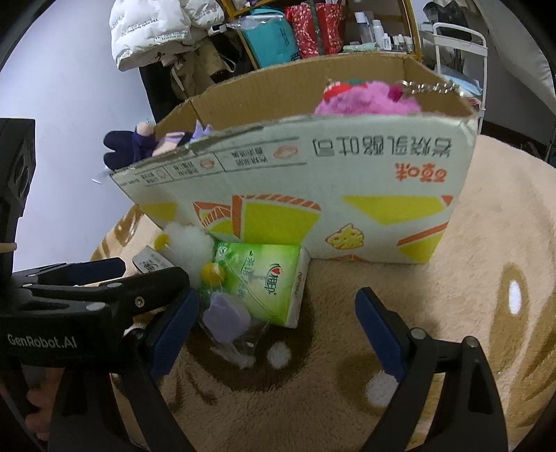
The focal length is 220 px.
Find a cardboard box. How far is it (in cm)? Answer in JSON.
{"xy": [365, 187], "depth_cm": 9.0}
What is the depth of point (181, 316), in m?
0.09
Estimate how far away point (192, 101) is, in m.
0.21
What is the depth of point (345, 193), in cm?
9.7
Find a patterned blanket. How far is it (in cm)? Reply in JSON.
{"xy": [317, 389], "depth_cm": 10.9}
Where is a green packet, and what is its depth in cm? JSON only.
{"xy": [267, 276], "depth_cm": 13.4}
